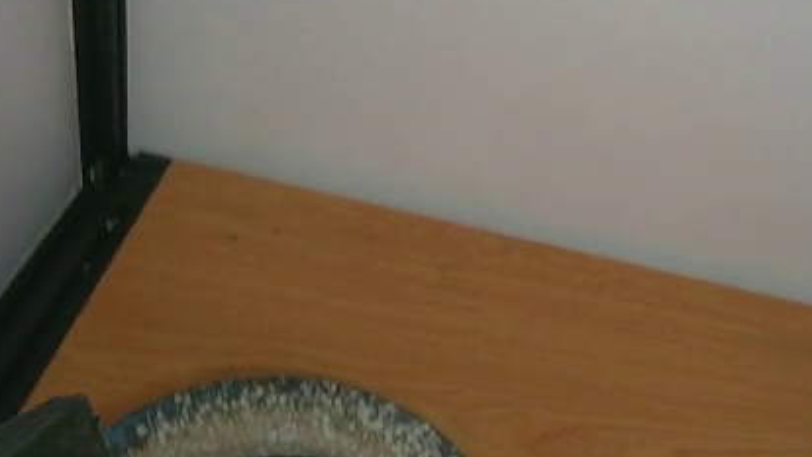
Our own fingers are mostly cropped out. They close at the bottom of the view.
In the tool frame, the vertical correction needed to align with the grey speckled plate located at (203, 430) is 26.0 centimetres down.
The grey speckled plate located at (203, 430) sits 40.4 centimetres from the gripper's fingertips.
